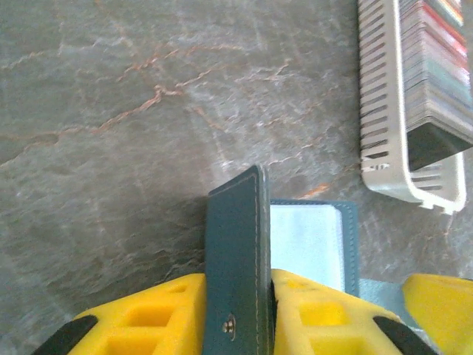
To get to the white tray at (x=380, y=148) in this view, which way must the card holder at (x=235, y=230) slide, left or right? right
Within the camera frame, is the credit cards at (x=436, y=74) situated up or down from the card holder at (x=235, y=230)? up
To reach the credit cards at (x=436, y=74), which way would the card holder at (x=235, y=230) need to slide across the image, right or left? right
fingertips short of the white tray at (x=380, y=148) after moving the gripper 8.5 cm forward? yes
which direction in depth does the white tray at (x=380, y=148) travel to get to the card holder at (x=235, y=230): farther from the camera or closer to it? closer
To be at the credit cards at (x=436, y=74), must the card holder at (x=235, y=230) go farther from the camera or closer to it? farther
